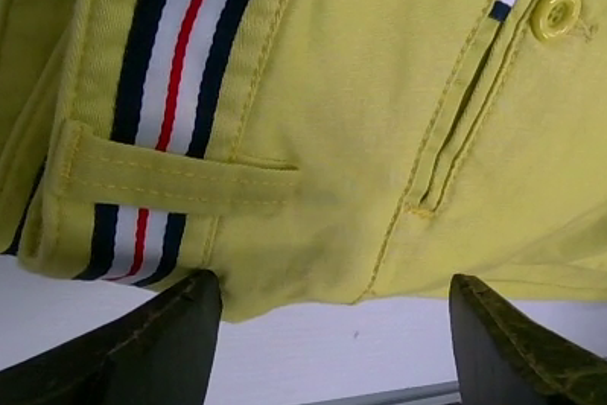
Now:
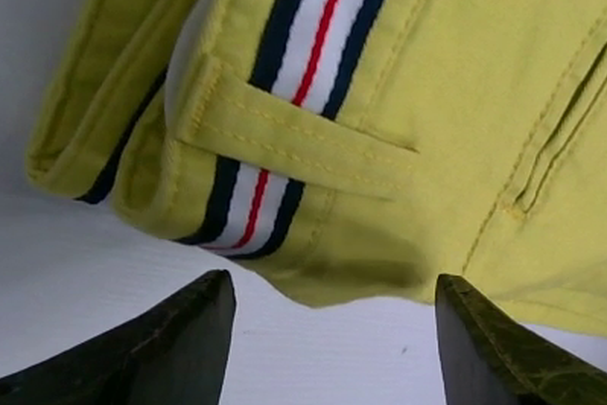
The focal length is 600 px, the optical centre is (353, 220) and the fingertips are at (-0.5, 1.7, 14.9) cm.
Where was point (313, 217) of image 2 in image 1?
[202, 240]
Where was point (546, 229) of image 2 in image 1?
[459, 223]
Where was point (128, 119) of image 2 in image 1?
[34, 175]
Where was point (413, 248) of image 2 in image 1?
[314, 257]
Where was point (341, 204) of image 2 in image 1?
[227, 226]
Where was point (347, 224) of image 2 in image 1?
[238, 242]
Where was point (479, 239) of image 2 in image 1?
[388, 241]
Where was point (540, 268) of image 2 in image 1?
[461, 259]
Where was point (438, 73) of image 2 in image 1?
[306, 99]
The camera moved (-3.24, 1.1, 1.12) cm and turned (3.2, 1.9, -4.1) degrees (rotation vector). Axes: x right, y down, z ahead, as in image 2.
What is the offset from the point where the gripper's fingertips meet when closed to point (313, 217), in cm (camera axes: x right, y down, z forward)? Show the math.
In image 1: (202, 240)
Lens distortion: small
With the camera's turn undone = (202, 240) rotated by (-3.2, -1.9, 4.1) degrees = (178, 262)
Disparity in x = 178 - 313 = -135 px
Pixels from centre = 178 - 353 = -175 px
Depth = (focal length · move right - pixels from centre · move ahead) / disparity = (600 · (-3.24) - (-175) · 1.12) / (-135) = (-1944 - (-196)) / (-135) = -1748 / (-135) = 12.9 cm
Right of the camera = (x - centre x) · depth / focal length = (313 - 353) · 12.9 / 600 = -0.9 cm
Down from the camera = (y - centre y) · depth / focal length = (217 - 220) · 12.9 / 600 = -0.1 cm
From the fingertips = (right, down, depth) - fingertips = (-0.9, -0.1, 12.9) - (-0.5, 1.7, 14.9) = (-0.4, -1.8, -2.0) cm
Between the fingers? no
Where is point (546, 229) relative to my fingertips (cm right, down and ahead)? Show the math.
In image 1: (459, 223)
Lens distortion: small
With the camera's turn undone = (459, 223) rotated by (-3.2, -1.9, 4.1) degrees = (437, 263)
Disparity in x = 437 - 546 = -109 px
Pixels from centre = 437 - 353 = 84 px
Depth = (focal length · move right - pixels from centre · move ahead) / disparity = (600 · (-3.24) - 84 · 1.12) / (-109) = (-1944 - 94.08) / (-109) = -2038.08 / (-109) = 18.7 cm
Right of the camera = (x - centre x) · depth / focal length = (546 - 353) · 18.7 / 600 = 6.0 cm
Down from the camera = (y - centre y) · depth / focal length = (229 - 220) · 18.7 / 600 = 0.3 cm
From the fingertips = (right, down, depth) - fingertips = (6.0, 0.3, 18.7) - (-0.5, 1.7, 14.9) = (6.5, -1.4, 3.8) cm
Between the fingers? no
